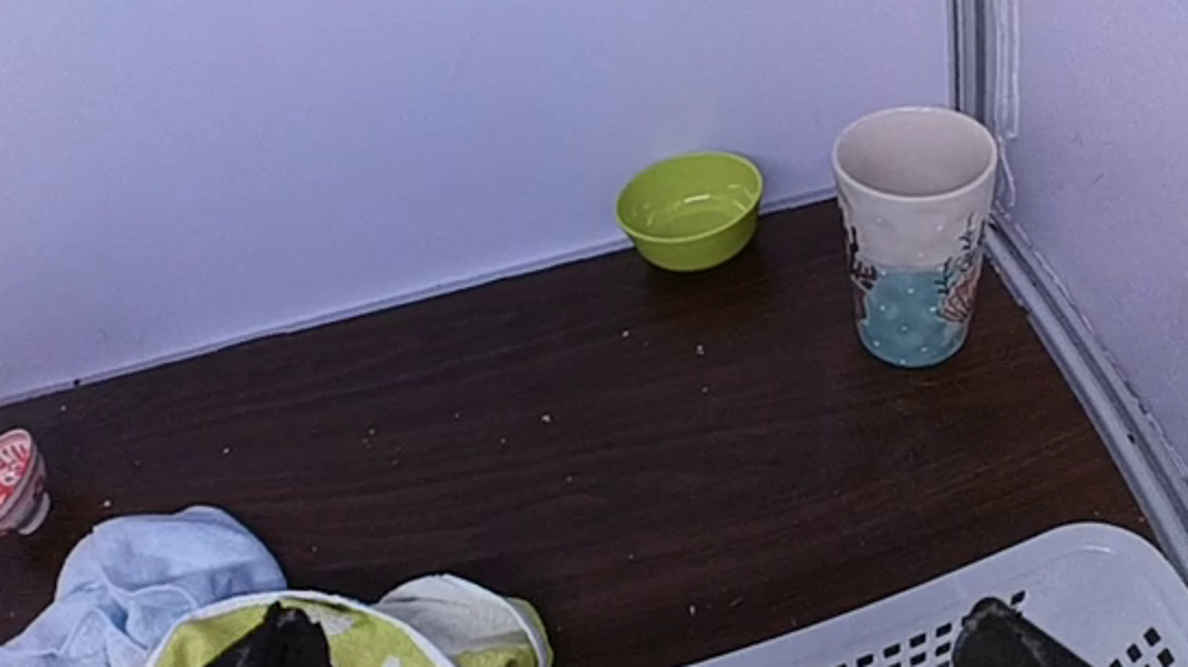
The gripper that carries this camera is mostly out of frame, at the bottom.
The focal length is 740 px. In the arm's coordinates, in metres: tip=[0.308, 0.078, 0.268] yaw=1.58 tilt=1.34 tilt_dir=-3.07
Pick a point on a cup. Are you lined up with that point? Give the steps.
Cup: pixel (913, 166)
Where the gripper would land if lowered straight down: below the picture
Error right in the picture ~ 0.135 m
Error up in the picture ~ 0.323 m
Picture right, in the arm's axes = (cos(yaw), sin(yaw)) = (cos(1.58), sin(1.58)) = (-0.009, 1.000)
Picture up, in the arm's axes = (-sin(yaw), cos(yaw)) = (-1.000, -0.009)
Move = error right * picture right + error up * picture up = 0.135 * (-0.009, 1.000) + 0.323 * (-1.000, -0.009) = (-0.324, 0.132) m
Target = tip + move = (0.308, 0.078) + (-0.324, 0.132) = (-0.016, 0.210) m
Length of the move = sqrt((-0.324)**2 + 0.132**2) = 0.350 m
Lined up (within 0.02 m)? 0.350 >= 0.02, so no
